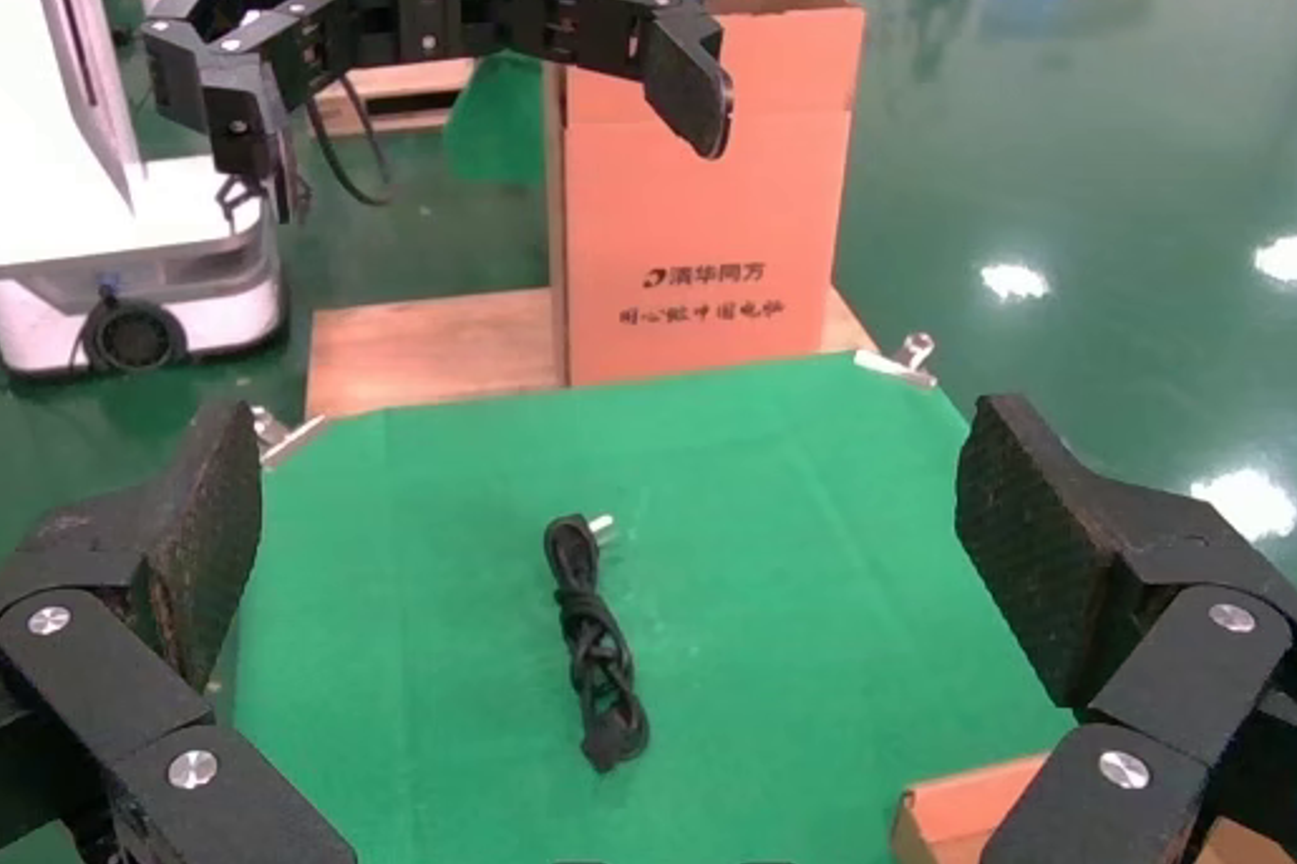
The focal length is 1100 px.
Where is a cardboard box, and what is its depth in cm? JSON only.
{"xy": [698, 238], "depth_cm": 158.9}
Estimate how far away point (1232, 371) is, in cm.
203.8
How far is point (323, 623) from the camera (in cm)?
76.3
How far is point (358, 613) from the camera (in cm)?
76.8
